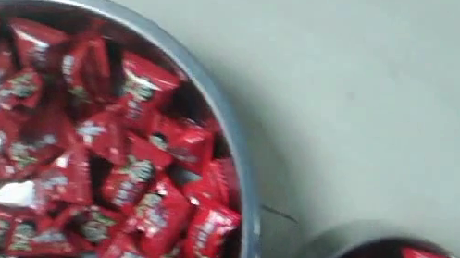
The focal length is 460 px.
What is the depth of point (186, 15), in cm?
24.8
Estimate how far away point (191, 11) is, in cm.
24.8
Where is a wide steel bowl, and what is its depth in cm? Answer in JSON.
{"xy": [69, 8], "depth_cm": 21.2}
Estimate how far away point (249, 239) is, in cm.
19.8
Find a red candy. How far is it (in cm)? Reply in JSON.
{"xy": [127, 181], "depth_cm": 22.2}
